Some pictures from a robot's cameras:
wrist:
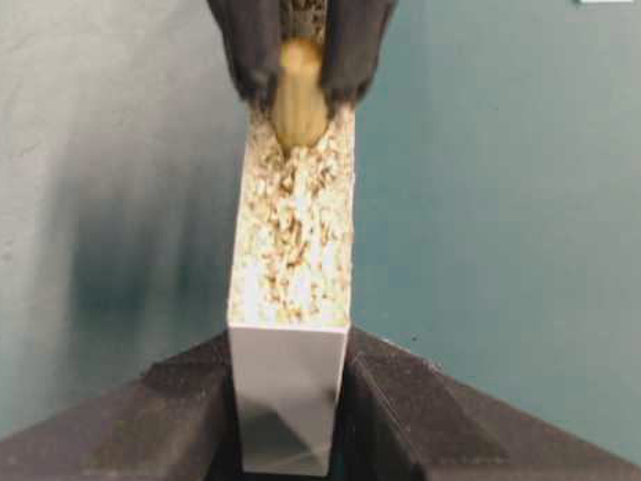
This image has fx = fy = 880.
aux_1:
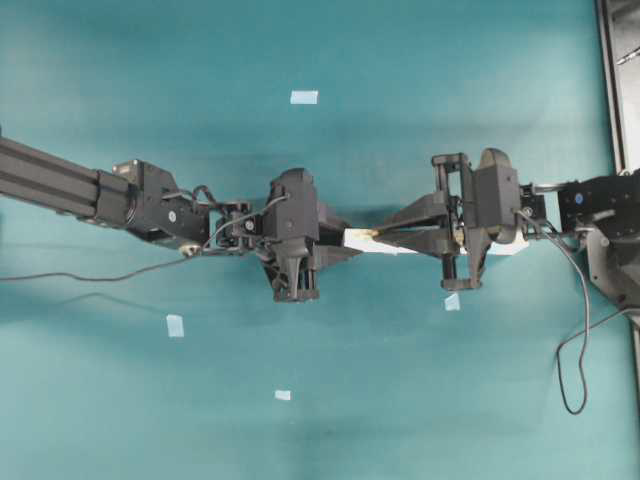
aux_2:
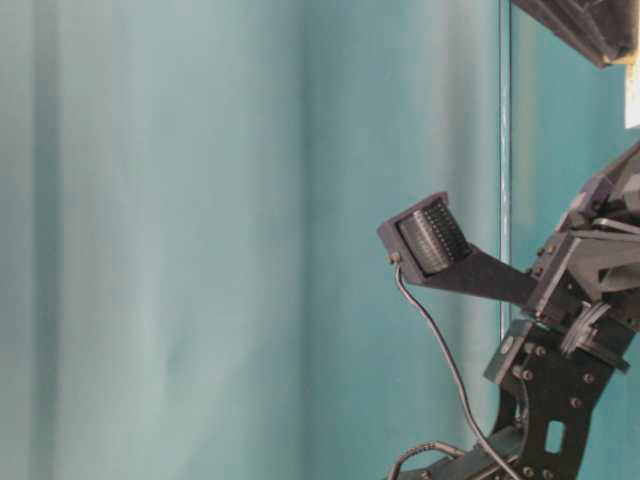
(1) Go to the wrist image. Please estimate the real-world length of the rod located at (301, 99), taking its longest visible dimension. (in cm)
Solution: 1.4 centimeters
